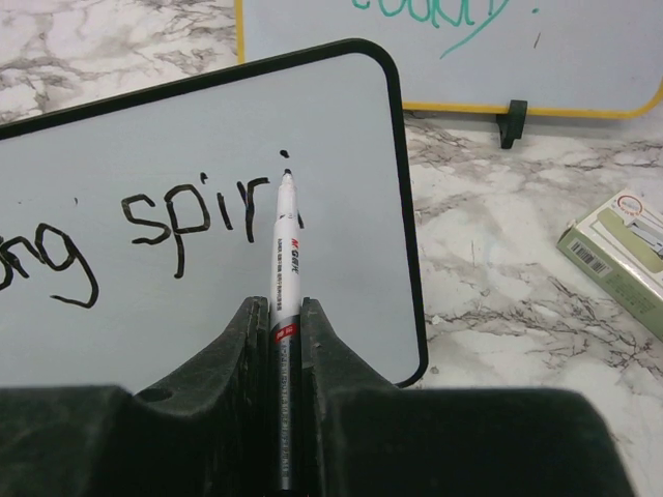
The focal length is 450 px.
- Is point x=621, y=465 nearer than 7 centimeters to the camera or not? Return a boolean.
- true
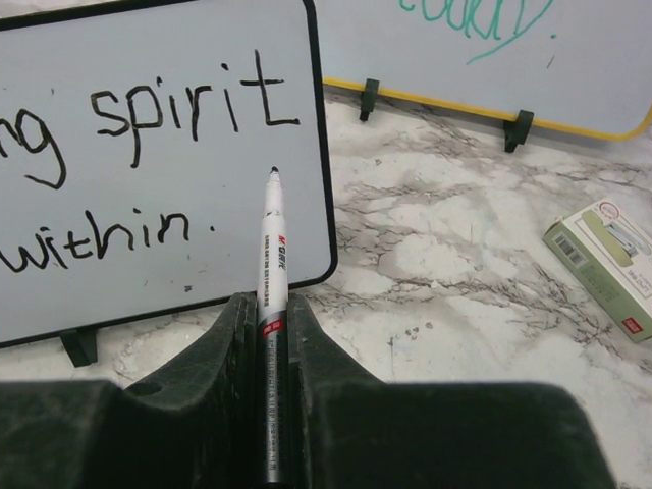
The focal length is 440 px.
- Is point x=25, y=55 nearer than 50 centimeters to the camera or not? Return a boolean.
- true
